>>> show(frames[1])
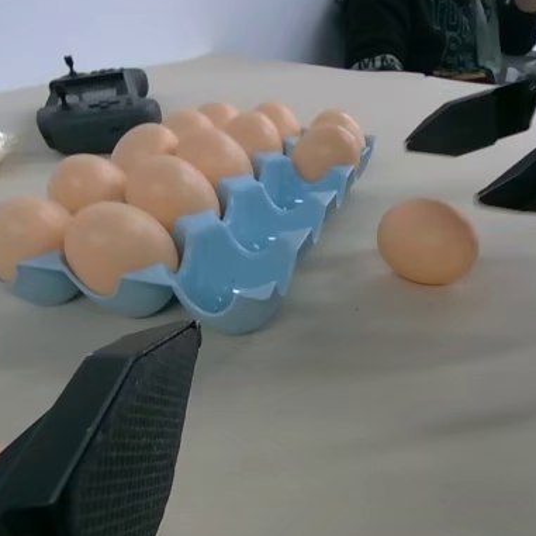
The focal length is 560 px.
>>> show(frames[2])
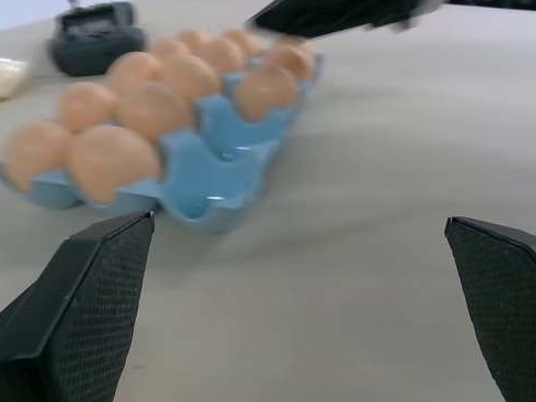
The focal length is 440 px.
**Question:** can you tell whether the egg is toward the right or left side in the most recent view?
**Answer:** left

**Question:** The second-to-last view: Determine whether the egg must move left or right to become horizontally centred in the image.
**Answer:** left

